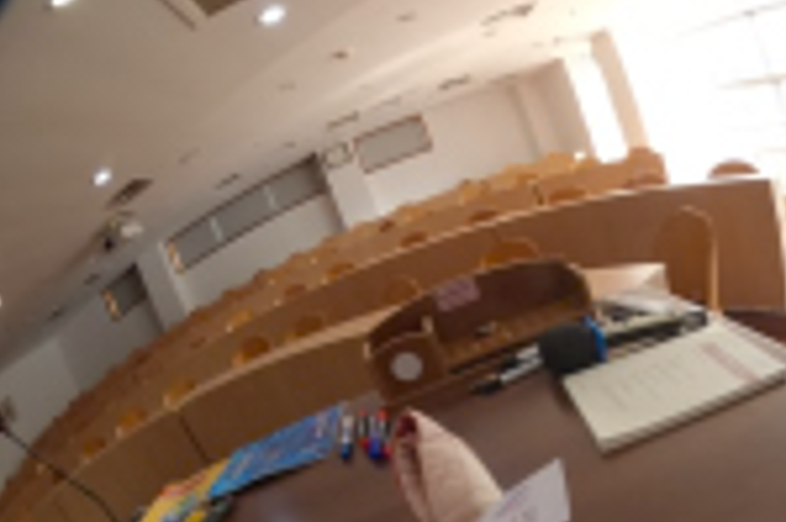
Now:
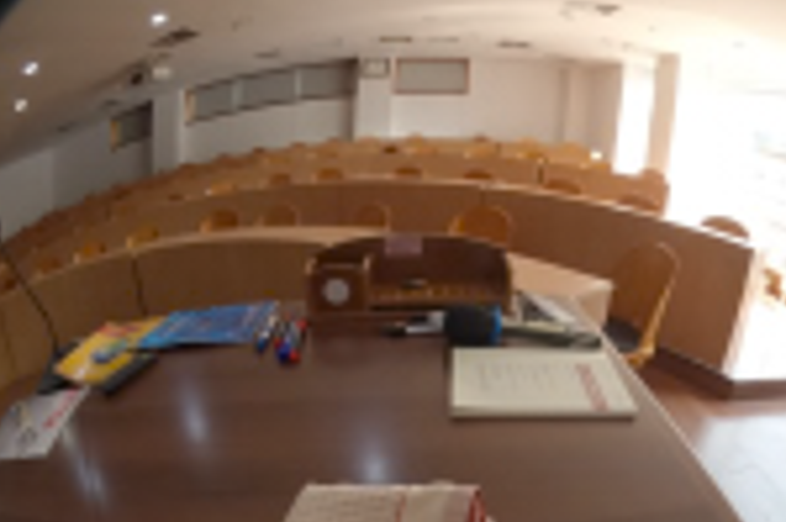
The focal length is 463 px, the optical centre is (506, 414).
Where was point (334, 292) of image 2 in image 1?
[405, 368]
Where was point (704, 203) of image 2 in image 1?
[701, 157]
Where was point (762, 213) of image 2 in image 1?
[753, 144]
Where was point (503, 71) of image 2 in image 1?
[456, 112]
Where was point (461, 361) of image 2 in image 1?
[579, 389]
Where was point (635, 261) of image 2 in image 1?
[670, 234]
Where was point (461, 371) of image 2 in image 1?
[586, 400]
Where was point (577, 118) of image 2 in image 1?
[545, 129]
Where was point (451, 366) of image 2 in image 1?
[570, 399]
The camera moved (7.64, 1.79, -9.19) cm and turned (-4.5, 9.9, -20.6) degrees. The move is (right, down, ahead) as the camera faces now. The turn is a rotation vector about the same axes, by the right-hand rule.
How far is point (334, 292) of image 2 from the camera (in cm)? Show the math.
Match in image 1: (405, 368)
Lens distortion: too large to triangulate
Depth by eye ≈ 80.5 cm
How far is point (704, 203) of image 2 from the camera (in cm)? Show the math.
Match in image 1: (701, 157)
Lens distortion: too large to triangulate
Depth by eye ≈ 490.6 cm
